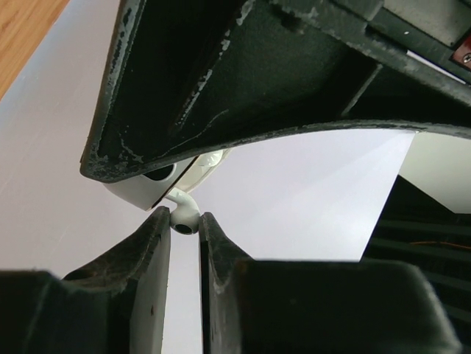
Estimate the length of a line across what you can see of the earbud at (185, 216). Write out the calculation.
Actual size ≈ 2.0 cm
Edge pixels: (180, 189), (188, 233)
Apparent size = √((188 - 180)² + (233 - 189)²) = 45 px
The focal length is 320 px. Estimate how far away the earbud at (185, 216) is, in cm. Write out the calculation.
Distance from the camera = focal length × actual size / apparent size = 320 × 2.0 / 45 = 14.2 cm
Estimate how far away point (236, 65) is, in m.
0.082
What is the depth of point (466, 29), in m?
0.075
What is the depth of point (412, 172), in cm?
150.0
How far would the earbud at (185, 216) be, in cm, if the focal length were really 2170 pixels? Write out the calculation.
Distance from the camera = focal length × actual size / apparent size = 2170 × 2.0 / 45 = 96.4 cm
